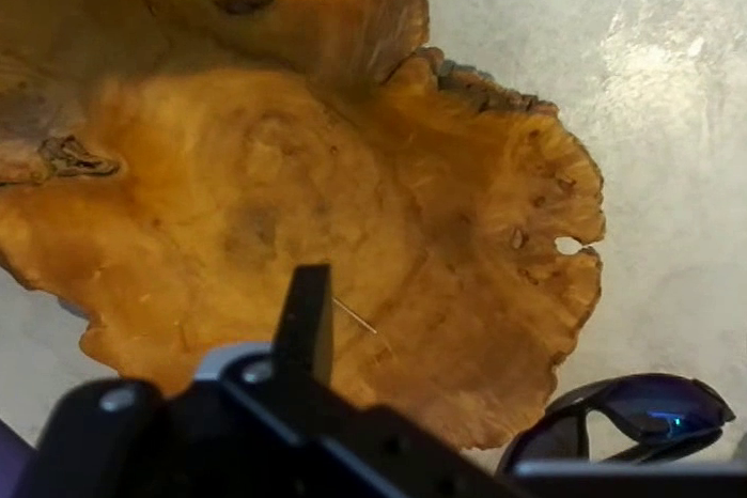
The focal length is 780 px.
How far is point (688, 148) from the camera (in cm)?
39.0
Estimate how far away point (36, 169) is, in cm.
33.0
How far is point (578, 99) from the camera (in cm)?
37.8
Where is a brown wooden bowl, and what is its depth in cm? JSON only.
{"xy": [240, 170], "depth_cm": 36.8}
